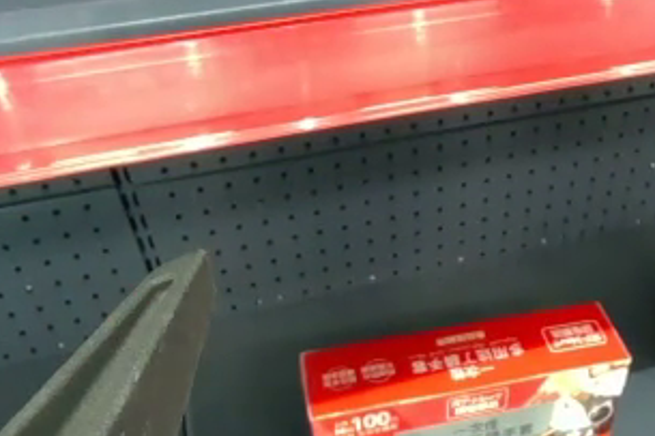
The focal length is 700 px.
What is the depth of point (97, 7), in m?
0.241
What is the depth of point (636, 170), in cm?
78.5
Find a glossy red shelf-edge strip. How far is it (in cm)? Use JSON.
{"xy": [54, 112], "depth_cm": 23.5}
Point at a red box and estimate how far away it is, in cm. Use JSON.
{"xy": [456, 407], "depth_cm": 50.8}
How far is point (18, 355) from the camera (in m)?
0.700
